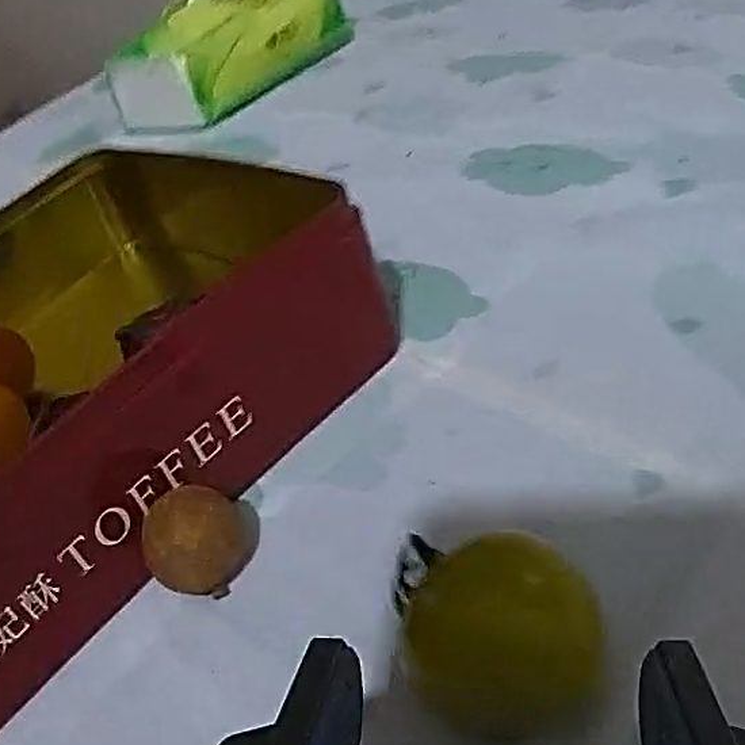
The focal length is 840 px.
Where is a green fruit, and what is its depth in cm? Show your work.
Location: (499, 619)
Endpoints: (499, 534), (507, 736)
Size in pixels = sqrt((507 - 499)**2 + (736 - 534)**2) = 202 px
Physical size ~ 3.5 cm
Distance = focal length * physical size / size in pixels = 840 * 3.5 / 202 = 14.6 cm
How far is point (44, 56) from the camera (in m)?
1.737
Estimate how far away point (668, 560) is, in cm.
17.2
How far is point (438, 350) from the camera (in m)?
0.238
